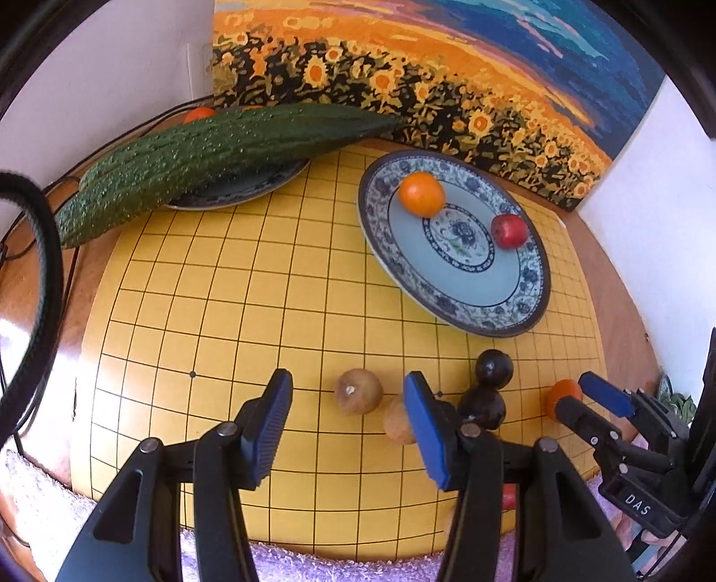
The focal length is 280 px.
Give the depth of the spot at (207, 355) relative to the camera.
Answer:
about 13.5cm
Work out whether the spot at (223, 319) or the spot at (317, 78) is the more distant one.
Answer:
the spot at (317, 78)
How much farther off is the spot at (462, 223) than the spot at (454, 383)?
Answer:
about 5.0cm
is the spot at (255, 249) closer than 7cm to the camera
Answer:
no
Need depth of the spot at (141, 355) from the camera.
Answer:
about 12.6cm
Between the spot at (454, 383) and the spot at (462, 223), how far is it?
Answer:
about 12.9cm
